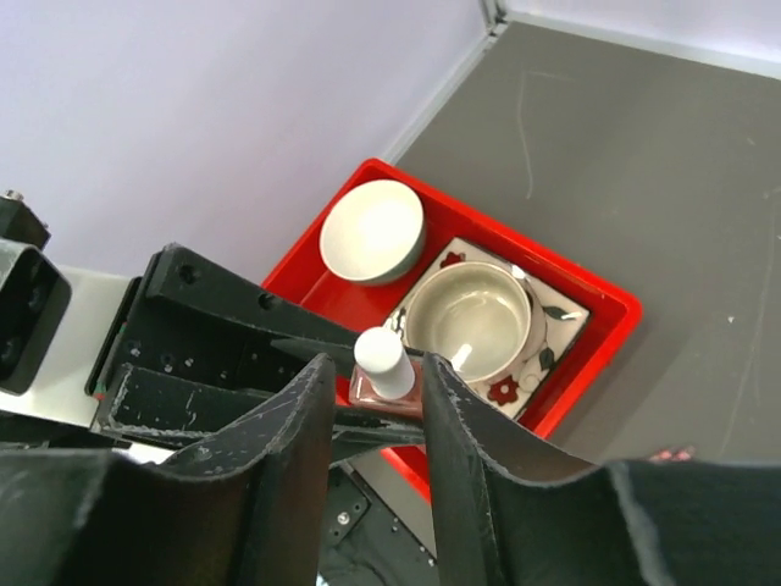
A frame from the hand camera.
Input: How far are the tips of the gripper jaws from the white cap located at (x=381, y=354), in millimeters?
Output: Close to 6 millimeters.
